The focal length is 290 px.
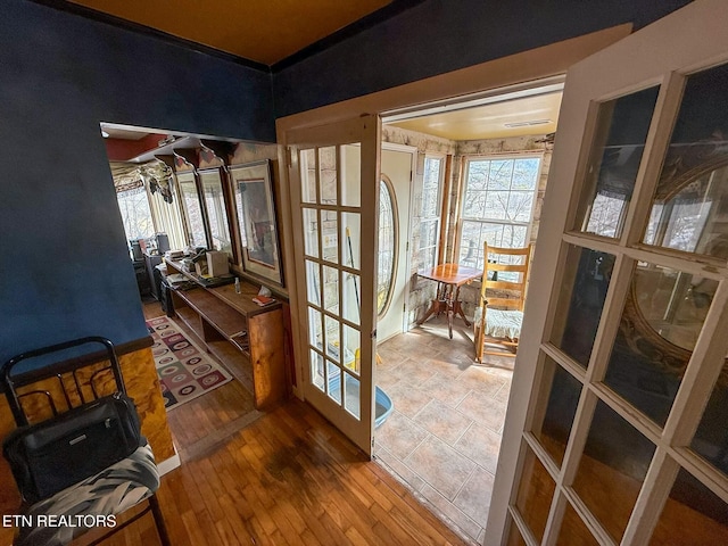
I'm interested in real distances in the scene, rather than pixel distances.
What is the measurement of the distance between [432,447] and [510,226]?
2547 mm

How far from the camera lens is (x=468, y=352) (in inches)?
122

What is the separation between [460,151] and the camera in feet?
11.4

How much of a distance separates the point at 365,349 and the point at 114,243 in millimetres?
1358

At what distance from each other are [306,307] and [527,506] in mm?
1499

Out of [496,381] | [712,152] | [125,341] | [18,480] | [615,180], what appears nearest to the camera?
[712,152]

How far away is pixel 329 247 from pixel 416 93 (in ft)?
3.00

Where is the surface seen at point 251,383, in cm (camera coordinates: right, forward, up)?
(-93, 238, -92)

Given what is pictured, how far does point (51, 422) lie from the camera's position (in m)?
1.19

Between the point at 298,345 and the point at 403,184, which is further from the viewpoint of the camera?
the point at 403,184

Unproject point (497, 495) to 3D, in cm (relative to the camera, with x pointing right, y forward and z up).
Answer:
(54, 116, -90)

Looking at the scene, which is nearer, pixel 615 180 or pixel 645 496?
pixel 645 496

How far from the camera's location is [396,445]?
6.45 ft

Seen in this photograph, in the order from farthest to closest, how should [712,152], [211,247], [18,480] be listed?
[211,247]
[18,480]
[712,152]

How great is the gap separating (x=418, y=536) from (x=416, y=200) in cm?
278

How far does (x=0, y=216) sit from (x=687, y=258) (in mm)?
2114

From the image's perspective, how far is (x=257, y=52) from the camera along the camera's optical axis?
1.52m

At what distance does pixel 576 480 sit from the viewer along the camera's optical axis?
820 millimetres

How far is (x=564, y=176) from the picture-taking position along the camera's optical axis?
0.79 m

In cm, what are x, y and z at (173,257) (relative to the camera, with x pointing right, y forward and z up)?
(-241, 362, 19)

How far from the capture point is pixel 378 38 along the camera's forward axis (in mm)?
1209

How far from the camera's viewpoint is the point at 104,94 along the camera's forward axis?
1.24 metres

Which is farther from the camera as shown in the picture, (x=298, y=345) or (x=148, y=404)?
(x=298, y=345)
